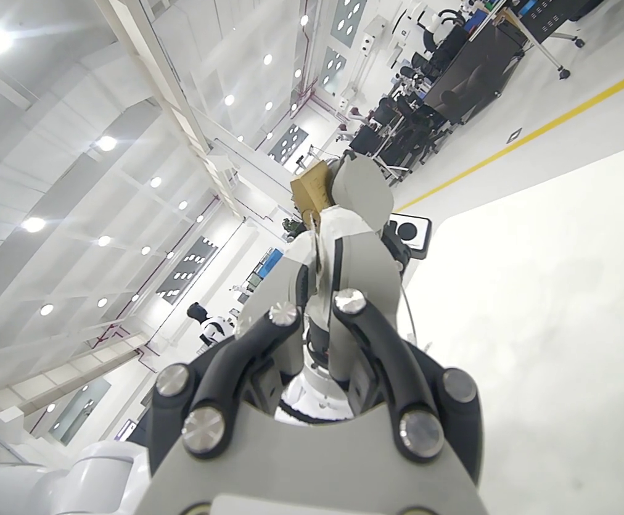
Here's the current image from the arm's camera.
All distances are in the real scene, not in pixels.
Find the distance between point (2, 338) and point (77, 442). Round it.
2.8 m
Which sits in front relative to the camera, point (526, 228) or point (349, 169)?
point (349, 169)
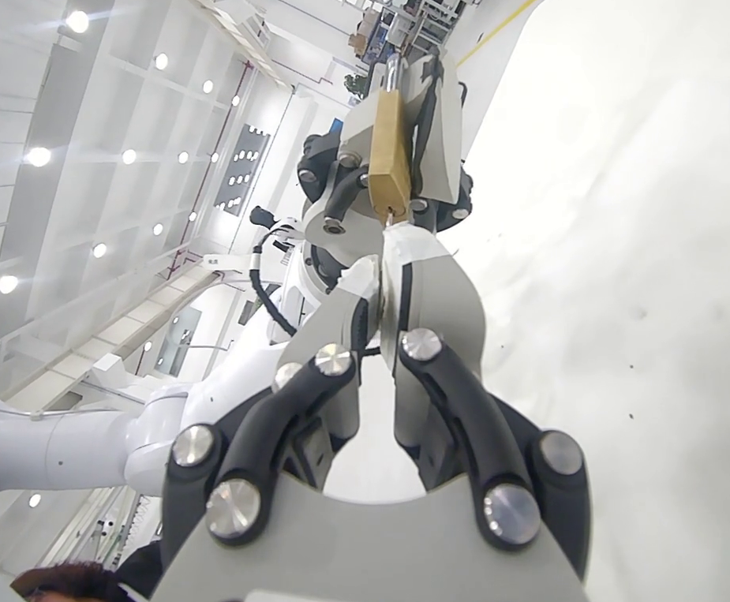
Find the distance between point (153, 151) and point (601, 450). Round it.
6.2 m
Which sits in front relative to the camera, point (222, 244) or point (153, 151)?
point (153, 151)
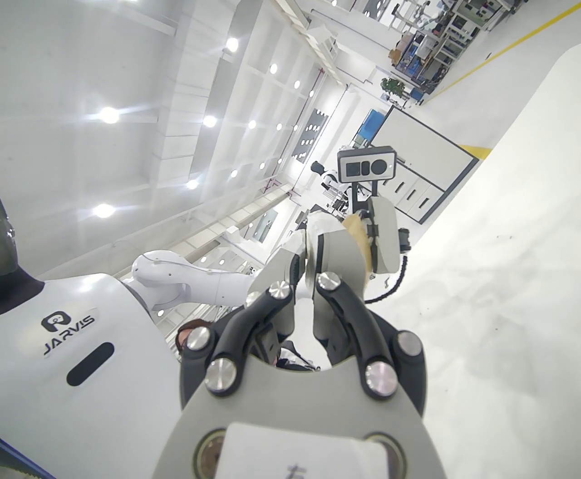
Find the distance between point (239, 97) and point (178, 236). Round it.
3.5 m
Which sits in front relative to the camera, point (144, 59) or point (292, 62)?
point (144, 59)
